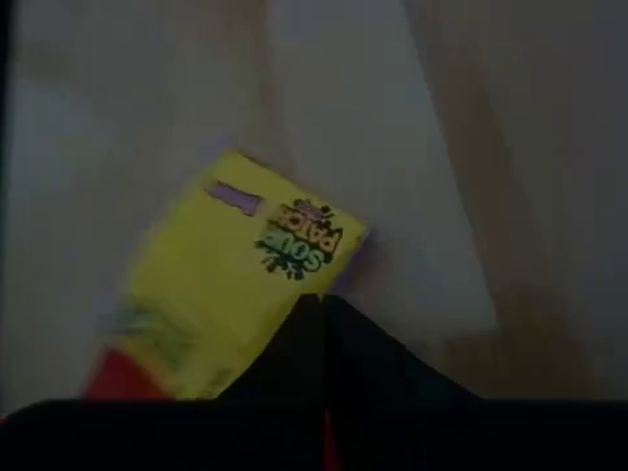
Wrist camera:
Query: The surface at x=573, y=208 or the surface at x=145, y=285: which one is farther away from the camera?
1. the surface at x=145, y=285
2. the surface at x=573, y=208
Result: 1. the surface at x=145, y=285
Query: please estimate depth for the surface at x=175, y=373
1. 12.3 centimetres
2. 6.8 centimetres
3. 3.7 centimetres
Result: 1. 12.3 centimetres
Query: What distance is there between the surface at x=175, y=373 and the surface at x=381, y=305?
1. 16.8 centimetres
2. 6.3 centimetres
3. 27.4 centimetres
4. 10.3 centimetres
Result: 2. 6.3 centimetres
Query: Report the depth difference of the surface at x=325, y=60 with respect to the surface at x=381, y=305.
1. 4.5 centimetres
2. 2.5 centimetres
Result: 2. 2.5 centimetres
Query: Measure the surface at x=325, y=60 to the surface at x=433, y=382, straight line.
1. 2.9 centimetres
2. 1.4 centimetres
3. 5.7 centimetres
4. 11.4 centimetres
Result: 4. 11.4 centimetres
